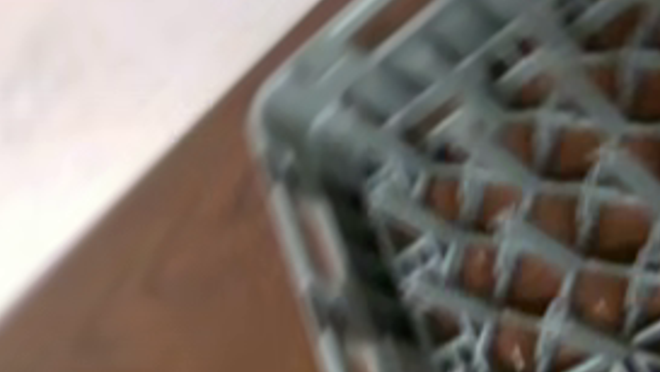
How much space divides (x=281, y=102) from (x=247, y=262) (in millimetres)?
157

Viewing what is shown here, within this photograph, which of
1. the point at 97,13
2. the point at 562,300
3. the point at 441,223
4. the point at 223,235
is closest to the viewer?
the point at 562,300

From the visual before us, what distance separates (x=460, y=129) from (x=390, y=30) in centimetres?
7.2

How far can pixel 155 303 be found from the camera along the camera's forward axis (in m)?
0.63

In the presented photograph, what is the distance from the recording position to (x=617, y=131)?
1.334 feet

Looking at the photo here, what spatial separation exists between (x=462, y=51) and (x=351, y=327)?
17.7 centimetres

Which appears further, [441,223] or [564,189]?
[441,223]

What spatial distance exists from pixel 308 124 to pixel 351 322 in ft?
0.45

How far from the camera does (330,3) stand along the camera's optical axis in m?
0.60

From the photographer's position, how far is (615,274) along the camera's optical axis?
1.253ft

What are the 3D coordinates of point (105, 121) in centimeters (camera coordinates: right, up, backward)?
(-17.8, 5.0, -64.0)

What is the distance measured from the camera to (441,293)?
0.44 meters

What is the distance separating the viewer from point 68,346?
69.3 centimetres

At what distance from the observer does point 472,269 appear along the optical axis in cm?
44.3

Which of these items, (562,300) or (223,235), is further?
(223,235)

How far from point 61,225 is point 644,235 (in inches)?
20.35

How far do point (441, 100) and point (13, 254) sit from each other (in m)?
0.45

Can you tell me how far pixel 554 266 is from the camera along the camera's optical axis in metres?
0.41

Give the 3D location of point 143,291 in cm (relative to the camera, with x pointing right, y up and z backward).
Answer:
(-15.3, -8.7, -64.8)

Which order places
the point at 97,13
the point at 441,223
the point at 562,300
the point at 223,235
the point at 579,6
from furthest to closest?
the point at 223,235, the point at 97,13, the point at 441,223, the point at 579,6, the point at 562,300

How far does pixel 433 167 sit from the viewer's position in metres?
0.48

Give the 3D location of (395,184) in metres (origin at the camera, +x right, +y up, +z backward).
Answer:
(0.041, 0.000, -0.493)

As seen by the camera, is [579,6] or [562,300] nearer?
[562,300]
